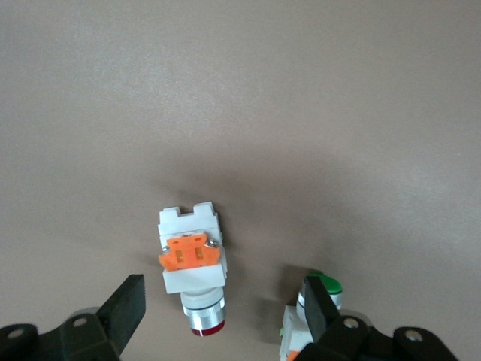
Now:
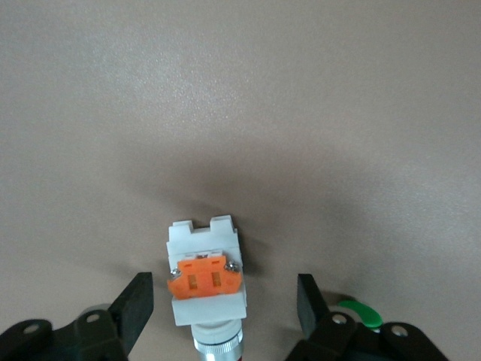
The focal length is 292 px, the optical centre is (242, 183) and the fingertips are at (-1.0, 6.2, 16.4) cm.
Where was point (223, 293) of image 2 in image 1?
[205, 265]
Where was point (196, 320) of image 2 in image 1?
[184, 288]
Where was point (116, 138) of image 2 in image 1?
[115, 139]
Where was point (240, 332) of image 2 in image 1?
[223, 298]
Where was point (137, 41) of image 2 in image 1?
[130, 58]
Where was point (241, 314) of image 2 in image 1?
[221, 283]
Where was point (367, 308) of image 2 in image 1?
[331, 279]
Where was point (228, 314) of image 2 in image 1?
[210, 283]
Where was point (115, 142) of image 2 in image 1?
[114, 142]
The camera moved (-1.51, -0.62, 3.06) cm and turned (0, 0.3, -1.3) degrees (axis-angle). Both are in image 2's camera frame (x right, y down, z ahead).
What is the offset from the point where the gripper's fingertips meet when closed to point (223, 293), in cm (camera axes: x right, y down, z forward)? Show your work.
Match in image 1: (205, 265)
Lens distortion: small
With the camera's turn undone = (205, 265) rotated by (0, -0.3, 1.3) degrees = (202, 264)
Parallax in y = 264 - 293 = -29 px
Pixels from centre = 264 - 183 = 81 px
Depth = (focal length * move down - pixels from centre * move ahead) / parallax = (292 * (-0.62) - 81 * 3.06) / (-29) = (-181.04 - 247.86) / (-29) = -428.9 / (-29) = 14.8 cm
Right of the camera = (x - centre x) * depth / focal length = (223 - 242) * 14.8 / 292 = -1.0 cm
Down from the camera = (y - centre y) * depth / focal length = (293 - 183) * 14.8 / 292 = 5.6 cm
From the fingertips = (right, down, depth) - fingertips = (-1.0, 5.6, 14.8) - (-1.0, 6.2, 16.4) = (0.0, -0.6, -1.6) cm
Would the fingertips close on that exact spot? yes
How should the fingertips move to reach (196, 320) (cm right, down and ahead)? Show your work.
Match in image 1: (184, 288)
Lens distortion: small
With the camera's turn undone = (184, 288) rotated by (0, -0.3, 1.3) degrees = (180, 287)
Parallax in y = 287 - 320 = -33 px
Pixels from centre = 287 - 183 = 104 px
Depth = (focal length * move down - pixels from centre * move ahead) / parallax = (292 * (-0.62) - 104 * 3.06) / (-33) = (-181.04 - 318.24) / (-33) = -499.28 / (-33) = 15.1 cm
Right of the camera = (x - centre x) * depth / focal length = (196 - 242) * 15.1 / 292 = -2.4 cm
Down from the camera = (y - centre y) * depth / focal length = (320 - 183) * 15.1 / 292 = 7.1 cm
From the fingertips = (right, down, depth) - fingertips = (-2.4, 7.1, 15.1) - (-1.0, 6.2, 16.4) = (-1.4, 0.9, -1.3) cm
Would the fingertips close on that exact spot? yes
